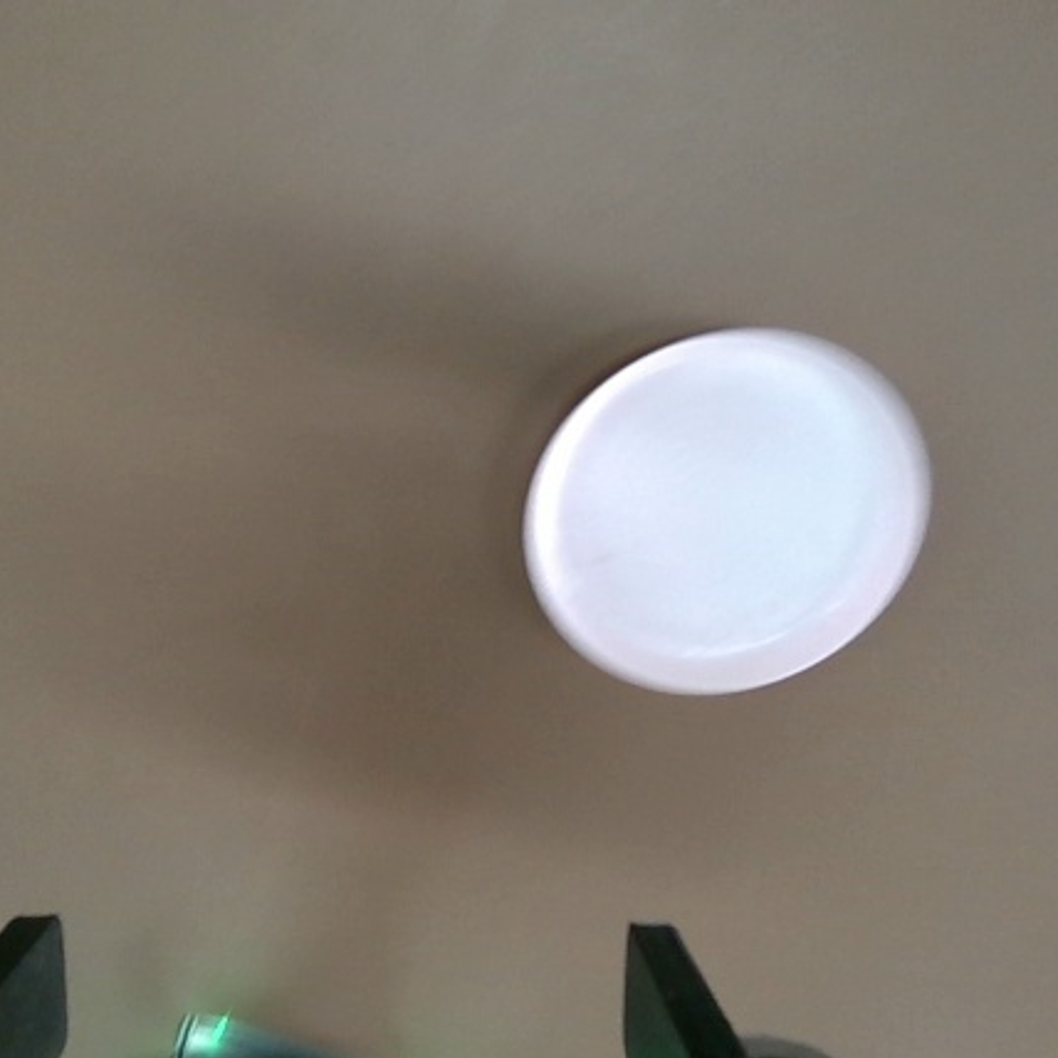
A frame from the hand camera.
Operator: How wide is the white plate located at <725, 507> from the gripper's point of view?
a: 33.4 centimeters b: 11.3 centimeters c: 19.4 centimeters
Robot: c
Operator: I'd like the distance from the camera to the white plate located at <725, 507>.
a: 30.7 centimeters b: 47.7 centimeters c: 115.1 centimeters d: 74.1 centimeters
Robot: b
